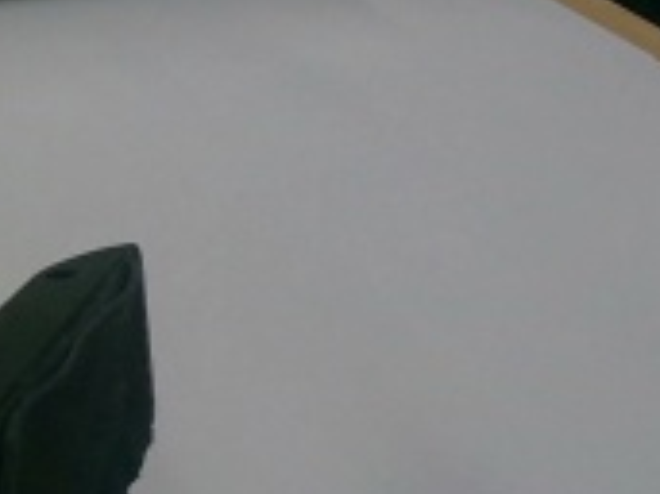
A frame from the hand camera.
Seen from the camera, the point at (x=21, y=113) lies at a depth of 28 centimeters.
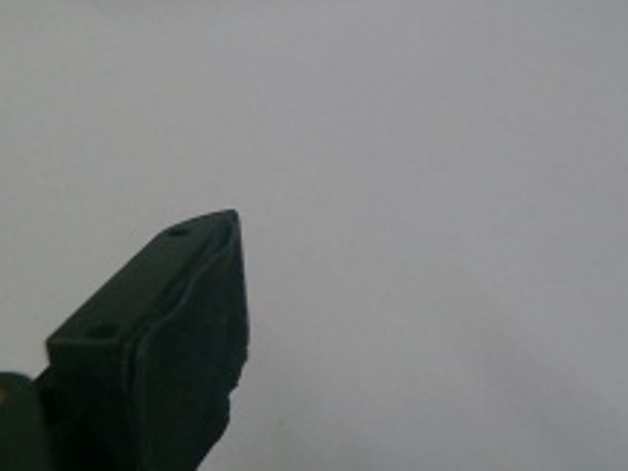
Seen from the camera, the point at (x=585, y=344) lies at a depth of 18 centimeters.
